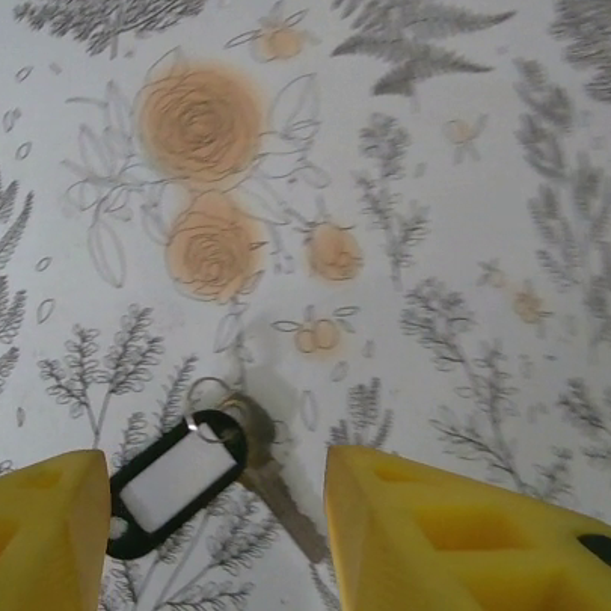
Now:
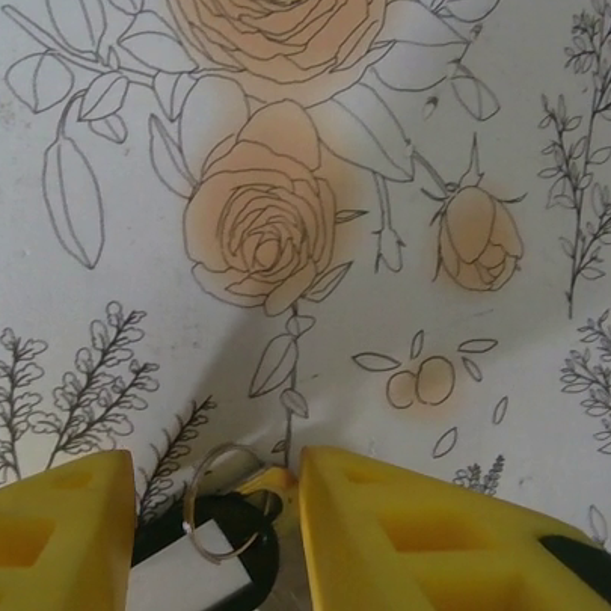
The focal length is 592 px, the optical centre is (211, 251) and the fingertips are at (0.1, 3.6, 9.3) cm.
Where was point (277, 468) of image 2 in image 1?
[239, 393]
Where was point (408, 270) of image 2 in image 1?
[295, 272]
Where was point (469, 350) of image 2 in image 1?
[341, 314]
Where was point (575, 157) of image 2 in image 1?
[379, 201]
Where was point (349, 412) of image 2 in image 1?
[276, 357]
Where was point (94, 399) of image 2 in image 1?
[127, 360]
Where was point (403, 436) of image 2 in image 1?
[312, 369]
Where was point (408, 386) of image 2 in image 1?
[309, 339]
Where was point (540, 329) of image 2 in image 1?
[381, 298]
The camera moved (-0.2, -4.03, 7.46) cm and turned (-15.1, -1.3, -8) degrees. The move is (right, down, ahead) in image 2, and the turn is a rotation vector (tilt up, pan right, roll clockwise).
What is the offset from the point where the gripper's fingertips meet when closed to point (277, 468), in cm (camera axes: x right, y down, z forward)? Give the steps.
In image 1: (239, 393)
Lens distortion: small
With the camera's turn undone = (239, 393) rotated by (15.1, 1.3, 8) degrees = (243, 238)
Shift in y = 238 - 468 = -230 px
Pixels from centre = 238 - 251 = -13 px
Depth = (focal length * move down - pixels from centre * move ahead) / shift = (592 * (-4.03) - (-13) * 7.46) / (-230) = (-2385.76 - (-96.98)) / (-230) = -2288.78 / (-230) = 10.0 cm
Right of the camera = (x - centre x) * depth / focal length = (277 - 211) * 10.0 / 592 = 1.1 cm
Down from the camera = (y - centre y) * depth / focal length = (468 - 251) * 10.0 / 592 = 3.7 cm
From the fingertips = (right, down, depth) - fingertips = (1.1, 3.7, 10.0) - (0.1, 3.6, 9.3) = (1.0, 0.1, 0.7) cm
Between the fingers? maybe
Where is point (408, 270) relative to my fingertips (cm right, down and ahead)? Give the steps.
In image 1: (295, 272)
Lens distortion: small
With the camera's turn undone = (295, 272) rotated by (15.1, 1.3, 8) degrees = (318, 127)
Shift in y = 127 - 270 = -143 px
Pixels from centre = 127 - 251 = -124 px
Depth = (focal length * move down - pixels from centre * move ahead) / shift = (592 * (-4.03) - (-124) * 7.46) / (-143) = (-2385.76 - (-925.04)) / (-143) = -1460.72 / (-143) = 10.2 cm
Right of the camera = (x - centre x) * depth / focal length = (408 - 211) * 10.2 / 592 = 3.4 cm
Down from the camera = (y - centre y) * depth / focal length = (270 - 251) * 10.2 / 592 = 0.3 cm
From the fingertips = (right, down, depth) - fingertips = (3.4, 0.3, 10.2) - (0.1, 3.6, 9.3) = (3.3, -3.3, 0.9) cm
Between the fingers? no
